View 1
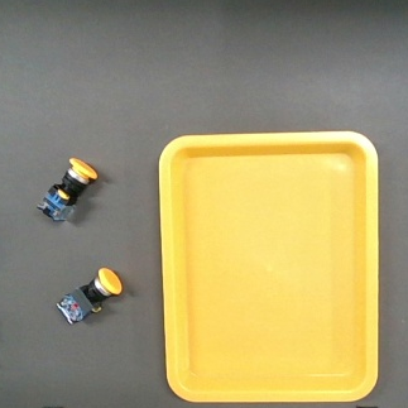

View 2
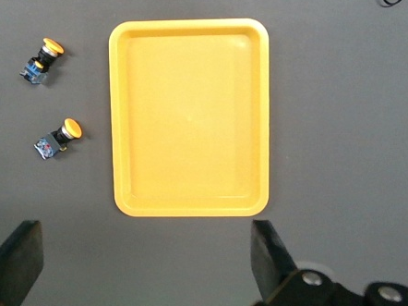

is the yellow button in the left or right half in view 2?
Left
